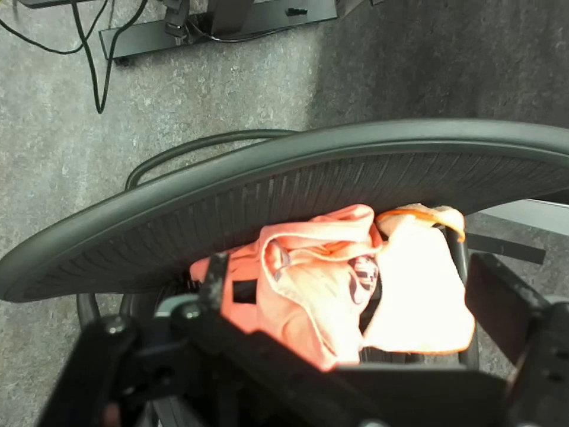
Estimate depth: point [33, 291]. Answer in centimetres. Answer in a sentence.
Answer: From the viewpoint of this photo, point [33, 291] is 32.8 cm away.
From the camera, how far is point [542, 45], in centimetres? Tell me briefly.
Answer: Point [542, 45] has a depth from the camera of 136.0 cm.
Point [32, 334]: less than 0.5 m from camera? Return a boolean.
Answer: False
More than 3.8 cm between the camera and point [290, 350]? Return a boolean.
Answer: True
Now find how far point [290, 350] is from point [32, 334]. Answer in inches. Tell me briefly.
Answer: The straight-line distance between point [32, 334] and point [290, 350] is 54.1 in.
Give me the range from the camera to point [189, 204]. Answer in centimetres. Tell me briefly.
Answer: Point [189, 204] appears at a camera distance of 28.9 cm.
